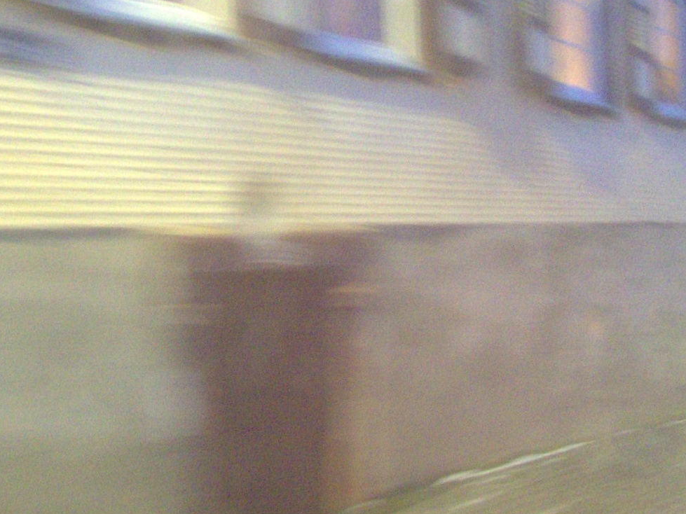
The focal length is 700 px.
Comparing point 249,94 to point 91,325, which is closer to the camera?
point 91,325

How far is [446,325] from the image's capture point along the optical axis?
4662mm

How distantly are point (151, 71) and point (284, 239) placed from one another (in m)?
1.09

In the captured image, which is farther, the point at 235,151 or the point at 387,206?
the point at 387,206

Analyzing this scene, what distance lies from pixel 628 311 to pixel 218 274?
3.98m

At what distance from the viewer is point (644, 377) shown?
629 cm

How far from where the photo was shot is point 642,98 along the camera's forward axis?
6.33 metres

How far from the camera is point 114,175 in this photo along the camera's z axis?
3.21 meters

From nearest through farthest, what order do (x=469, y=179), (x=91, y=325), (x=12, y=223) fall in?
(x=12, y=223)
(x=91, y=325)
(x=469, y=179)

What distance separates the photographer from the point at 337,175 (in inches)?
162

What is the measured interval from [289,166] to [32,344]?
166 centimetres

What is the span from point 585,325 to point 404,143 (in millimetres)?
2326

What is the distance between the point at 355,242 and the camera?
4.20 m

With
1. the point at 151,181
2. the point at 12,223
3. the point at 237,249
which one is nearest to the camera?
the point at 12,223

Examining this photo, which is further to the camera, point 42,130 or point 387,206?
point 387,206

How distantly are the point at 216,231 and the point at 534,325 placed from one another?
2.78 m

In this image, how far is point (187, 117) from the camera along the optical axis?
11.4ft

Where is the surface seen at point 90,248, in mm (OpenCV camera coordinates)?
(-1162, -35, 3119)

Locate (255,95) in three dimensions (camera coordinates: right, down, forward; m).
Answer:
(-0.48, -0.85, 3.77)

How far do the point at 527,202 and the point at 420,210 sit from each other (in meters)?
1.15

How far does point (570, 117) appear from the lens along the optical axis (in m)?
5.70

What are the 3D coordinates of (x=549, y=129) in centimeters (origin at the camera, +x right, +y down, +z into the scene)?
(158, -94, 549)

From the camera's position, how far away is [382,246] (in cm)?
431
